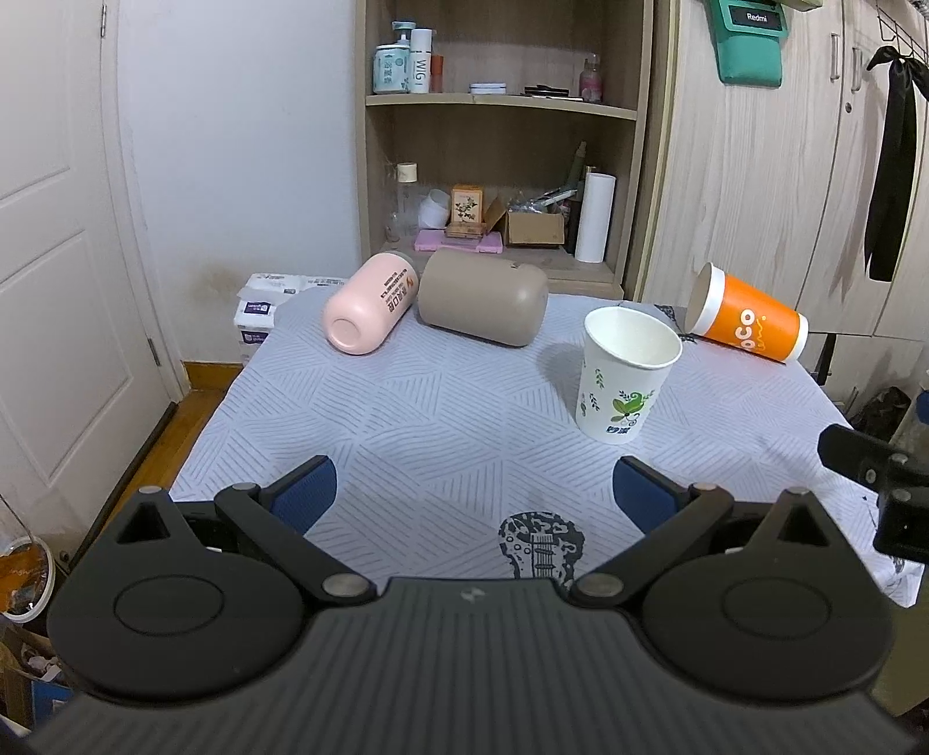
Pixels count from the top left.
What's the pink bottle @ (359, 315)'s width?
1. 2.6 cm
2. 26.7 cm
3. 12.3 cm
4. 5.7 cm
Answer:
4.
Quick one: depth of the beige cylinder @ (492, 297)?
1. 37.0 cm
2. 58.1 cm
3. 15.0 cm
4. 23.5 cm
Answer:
1.
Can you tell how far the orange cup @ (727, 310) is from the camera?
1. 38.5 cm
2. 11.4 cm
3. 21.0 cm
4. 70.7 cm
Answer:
1.
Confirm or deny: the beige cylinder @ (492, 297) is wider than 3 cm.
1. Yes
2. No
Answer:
1.
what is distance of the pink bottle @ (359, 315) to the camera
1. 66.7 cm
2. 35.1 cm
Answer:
2.
